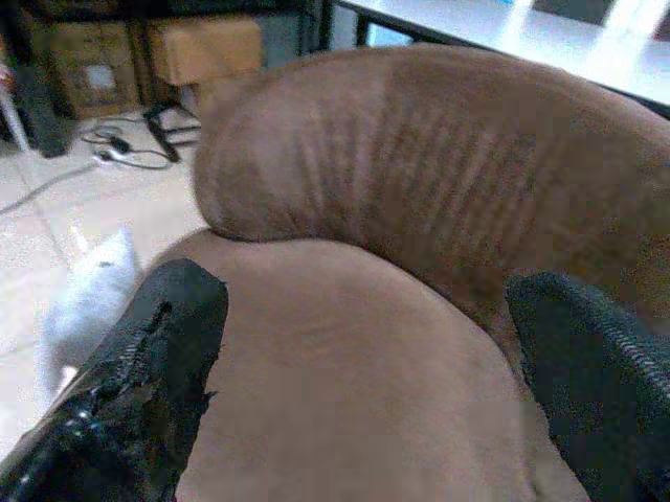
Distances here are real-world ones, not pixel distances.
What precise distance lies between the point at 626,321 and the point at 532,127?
64.6 centimetres

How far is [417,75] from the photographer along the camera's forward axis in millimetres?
732

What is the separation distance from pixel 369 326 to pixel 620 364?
0.597 m

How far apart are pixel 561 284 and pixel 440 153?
654 millimetres

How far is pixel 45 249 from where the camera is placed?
4.246 ft

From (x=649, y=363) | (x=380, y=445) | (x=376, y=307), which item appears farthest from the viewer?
(x=376, y=307)

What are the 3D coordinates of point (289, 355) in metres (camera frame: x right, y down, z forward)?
(-0.064, 0.149, 0.588)

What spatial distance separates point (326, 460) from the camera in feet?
1.601

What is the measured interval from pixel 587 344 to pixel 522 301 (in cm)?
2.7

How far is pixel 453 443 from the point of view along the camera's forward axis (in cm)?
53.0

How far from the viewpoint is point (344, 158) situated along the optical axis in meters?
0.774

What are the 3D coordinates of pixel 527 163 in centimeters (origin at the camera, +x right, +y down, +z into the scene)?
(28.6, -12.6, 63.5)

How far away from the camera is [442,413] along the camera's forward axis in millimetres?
560

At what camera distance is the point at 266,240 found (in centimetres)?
82.6

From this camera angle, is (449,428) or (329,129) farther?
(329,129)

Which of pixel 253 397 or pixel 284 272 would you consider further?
pixel 284 272

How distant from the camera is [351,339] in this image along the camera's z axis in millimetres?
629

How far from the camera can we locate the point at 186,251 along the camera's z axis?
776 mm

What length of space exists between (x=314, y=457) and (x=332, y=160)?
0.493 m

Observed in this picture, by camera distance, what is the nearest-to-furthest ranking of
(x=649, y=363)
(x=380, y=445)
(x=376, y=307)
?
(x=649, y=363)
(x=380, y=445)
(x=376, y=307)

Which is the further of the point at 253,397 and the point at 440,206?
the point at 440,206

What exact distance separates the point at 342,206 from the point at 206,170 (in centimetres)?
25.6

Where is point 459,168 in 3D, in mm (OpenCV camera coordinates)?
(201, -128, 693)
